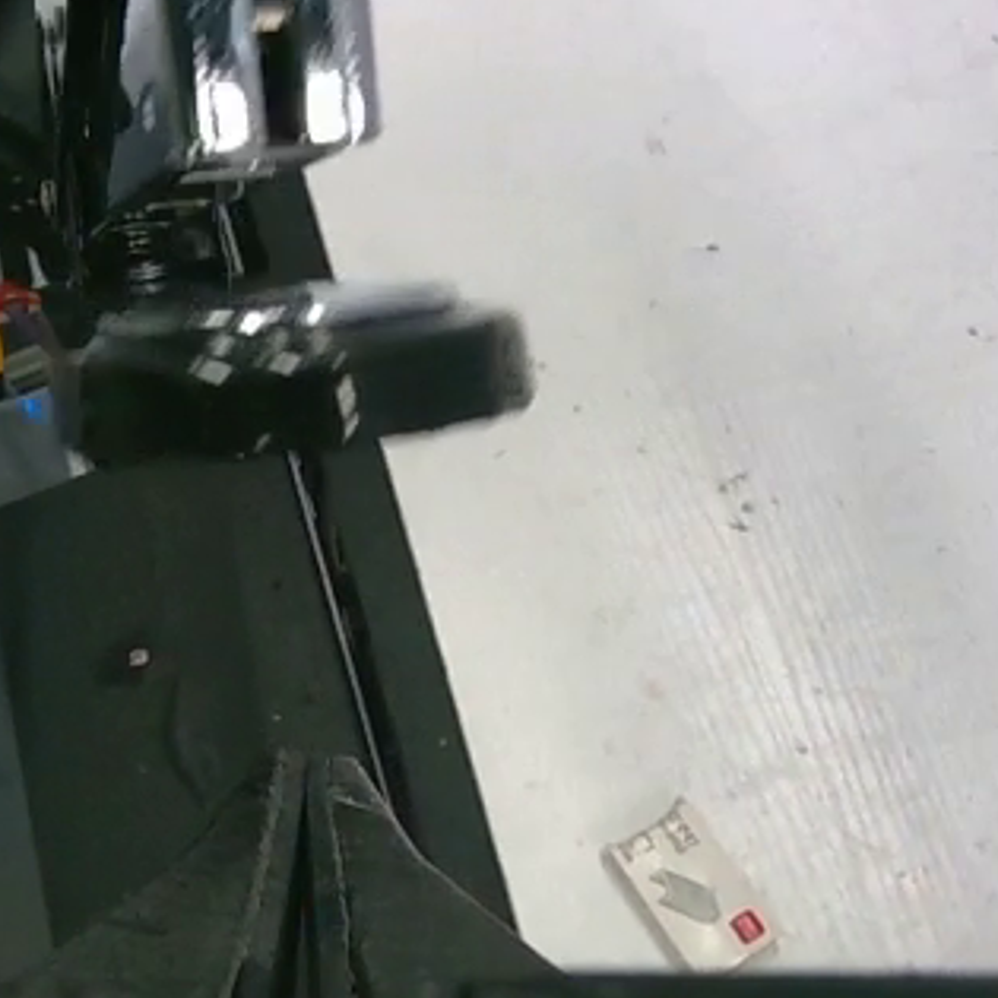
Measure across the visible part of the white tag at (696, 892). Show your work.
Real span ≈ 3.2 cm
Endpoints: (653, 923), (733, 866)
Span in the image = √((733 - 653)² + (923 - 866)²) = 98 px
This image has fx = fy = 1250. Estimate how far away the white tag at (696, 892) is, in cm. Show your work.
Depth = focal length × real span / span in the image = 1250 × 3.2 / 98 = 40.8 cm
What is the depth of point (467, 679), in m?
0.450
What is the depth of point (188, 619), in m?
0.486
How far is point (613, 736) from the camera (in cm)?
43.0
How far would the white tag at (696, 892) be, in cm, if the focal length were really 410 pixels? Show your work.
Depth = focal length × real span / span in the image = 410 × 3.2 / 98 = 13.4 cm
